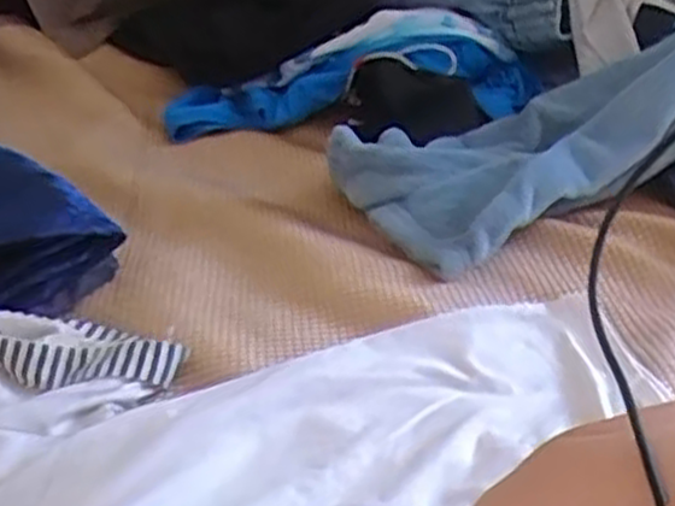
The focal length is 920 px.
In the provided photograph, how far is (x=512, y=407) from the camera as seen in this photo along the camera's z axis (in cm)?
60.9

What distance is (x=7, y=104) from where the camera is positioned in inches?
39.14

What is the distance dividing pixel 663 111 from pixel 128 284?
0.489 meters

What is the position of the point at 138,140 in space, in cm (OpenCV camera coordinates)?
(-21.2, -12.0, 97.9)

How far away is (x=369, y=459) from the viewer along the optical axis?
0.571 m

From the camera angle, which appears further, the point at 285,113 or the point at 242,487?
the point at 285,113

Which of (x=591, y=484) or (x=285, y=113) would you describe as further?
(x=285, y=113)

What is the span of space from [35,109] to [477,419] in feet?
2.119

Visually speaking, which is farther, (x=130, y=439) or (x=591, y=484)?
(x=130, y=439)

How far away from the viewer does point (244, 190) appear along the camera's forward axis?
0.865m

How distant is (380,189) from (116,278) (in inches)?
9.23

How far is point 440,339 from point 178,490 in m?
0.216

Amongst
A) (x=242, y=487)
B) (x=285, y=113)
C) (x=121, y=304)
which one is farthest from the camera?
(x=285, y=113)

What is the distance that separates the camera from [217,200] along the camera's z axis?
855mm

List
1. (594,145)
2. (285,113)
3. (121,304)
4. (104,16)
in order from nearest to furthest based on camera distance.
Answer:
1. (121,304)
2. (594,145)
3. (285,113)
4. (104,16)

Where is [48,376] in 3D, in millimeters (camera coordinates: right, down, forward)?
(-196, 84, 635)

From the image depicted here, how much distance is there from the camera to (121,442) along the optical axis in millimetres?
566

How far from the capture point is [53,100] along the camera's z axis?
41.18 inches

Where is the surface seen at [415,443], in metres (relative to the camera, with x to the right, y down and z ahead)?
(0.049, 0.120, 0.581)

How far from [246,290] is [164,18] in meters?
0.512

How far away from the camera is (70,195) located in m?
0.755

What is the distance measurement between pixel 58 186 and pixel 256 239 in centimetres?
17.0

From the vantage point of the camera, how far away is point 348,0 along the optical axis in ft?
3.284
